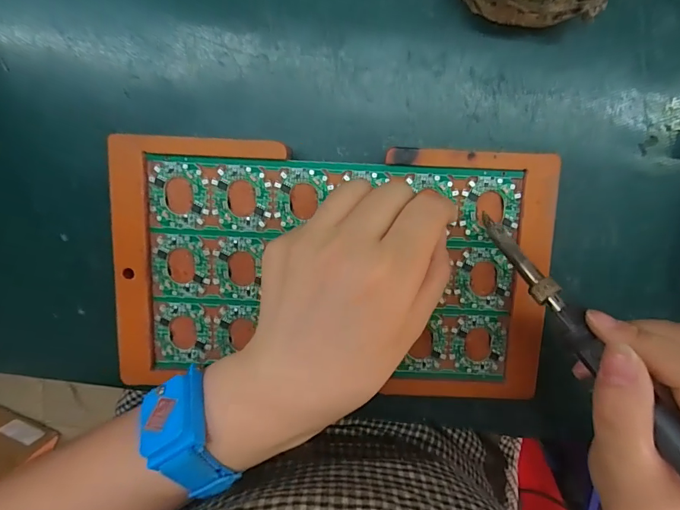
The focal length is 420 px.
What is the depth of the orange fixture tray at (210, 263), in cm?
23.5
